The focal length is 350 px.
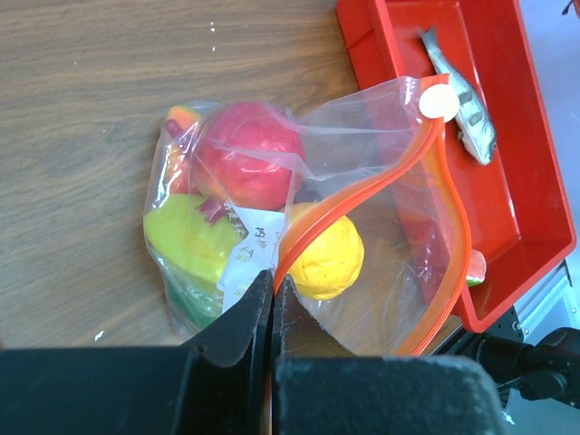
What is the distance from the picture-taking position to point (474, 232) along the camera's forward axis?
52.9 cm

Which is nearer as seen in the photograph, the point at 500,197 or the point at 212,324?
the point at 212,324

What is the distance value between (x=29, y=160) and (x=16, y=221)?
1.86 inches

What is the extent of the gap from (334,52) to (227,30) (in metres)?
0.135

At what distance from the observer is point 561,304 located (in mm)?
645

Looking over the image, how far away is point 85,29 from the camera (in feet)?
0.962

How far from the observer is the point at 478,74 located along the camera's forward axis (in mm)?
559

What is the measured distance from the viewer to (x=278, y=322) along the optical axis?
0.299 ft

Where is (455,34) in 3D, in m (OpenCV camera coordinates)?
(0.247, -0.287, 0.540)

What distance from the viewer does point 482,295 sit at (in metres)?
0.454

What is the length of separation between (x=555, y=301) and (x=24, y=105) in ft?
2.658

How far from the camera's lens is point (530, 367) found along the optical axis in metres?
0.425

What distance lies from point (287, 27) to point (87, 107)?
230 mm

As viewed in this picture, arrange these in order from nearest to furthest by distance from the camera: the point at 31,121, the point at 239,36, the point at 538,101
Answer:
the point at 31,121 → the point at 239,36 → the point at 538,101

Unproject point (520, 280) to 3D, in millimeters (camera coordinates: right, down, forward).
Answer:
(300, 80, 468)

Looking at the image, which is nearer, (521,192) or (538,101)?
(538,101)

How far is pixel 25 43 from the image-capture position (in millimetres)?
272

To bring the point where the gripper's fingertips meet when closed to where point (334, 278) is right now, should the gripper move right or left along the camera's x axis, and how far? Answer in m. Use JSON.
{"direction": "right", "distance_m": 0.035}

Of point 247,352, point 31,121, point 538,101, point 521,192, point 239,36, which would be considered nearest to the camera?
point 247,352

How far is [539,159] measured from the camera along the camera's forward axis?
0.530m

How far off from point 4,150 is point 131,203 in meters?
0.094

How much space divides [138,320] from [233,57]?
0.268 meters

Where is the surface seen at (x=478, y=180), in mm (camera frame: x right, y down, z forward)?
(282, -61, 543)

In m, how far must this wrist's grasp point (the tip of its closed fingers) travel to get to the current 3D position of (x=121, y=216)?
0.206

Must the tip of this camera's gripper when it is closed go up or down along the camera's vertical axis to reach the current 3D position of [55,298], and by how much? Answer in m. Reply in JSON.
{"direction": "down", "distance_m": 0.036}

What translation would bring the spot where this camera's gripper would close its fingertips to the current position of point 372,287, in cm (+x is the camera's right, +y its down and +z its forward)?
(10.0, 5.7, 27.9)

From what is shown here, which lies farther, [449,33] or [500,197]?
[500,197]
